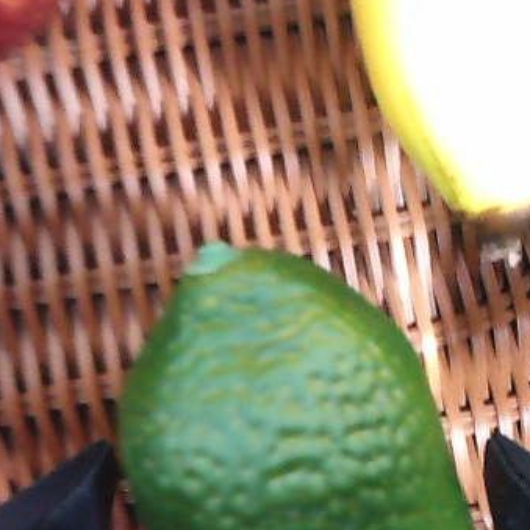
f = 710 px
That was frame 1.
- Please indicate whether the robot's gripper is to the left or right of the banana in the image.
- Left.
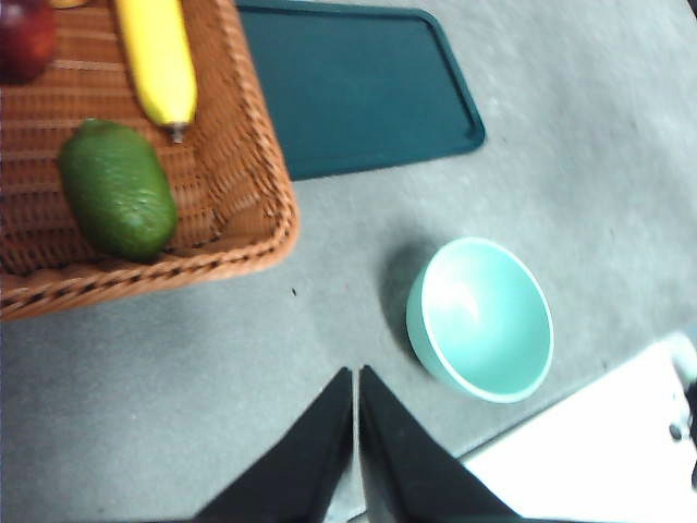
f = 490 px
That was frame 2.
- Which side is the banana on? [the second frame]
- Left.
